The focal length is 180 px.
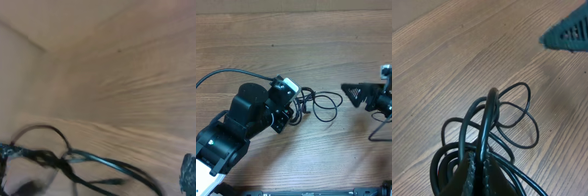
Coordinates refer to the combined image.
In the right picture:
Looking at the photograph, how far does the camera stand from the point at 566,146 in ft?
1.229

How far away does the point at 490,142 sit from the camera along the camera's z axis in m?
0.374

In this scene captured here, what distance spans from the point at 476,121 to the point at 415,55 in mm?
264

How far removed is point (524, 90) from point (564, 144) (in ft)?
0.493

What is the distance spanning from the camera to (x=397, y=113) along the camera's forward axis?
0.401m

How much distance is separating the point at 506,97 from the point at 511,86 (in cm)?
3.4

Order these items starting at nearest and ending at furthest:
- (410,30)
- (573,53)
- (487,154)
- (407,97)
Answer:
(487,154), (407,97), (573,53), (410,30)

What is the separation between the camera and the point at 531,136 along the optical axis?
383 mm

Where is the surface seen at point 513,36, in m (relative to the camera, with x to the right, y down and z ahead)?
(0.068, -0.183, 0.531)

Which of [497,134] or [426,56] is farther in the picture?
[426,56]

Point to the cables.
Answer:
[489,117]

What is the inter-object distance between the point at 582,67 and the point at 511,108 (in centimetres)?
23.1

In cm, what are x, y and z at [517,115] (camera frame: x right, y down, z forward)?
(6.2, 3.9, 40.7)

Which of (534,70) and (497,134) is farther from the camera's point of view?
(534,70)

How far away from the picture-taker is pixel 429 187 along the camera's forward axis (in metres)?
0.329

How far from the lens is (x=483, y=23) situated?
557 millimetres

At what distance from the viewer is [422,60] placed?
0.480m

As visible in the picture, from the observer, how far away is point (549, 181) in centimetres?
34.1
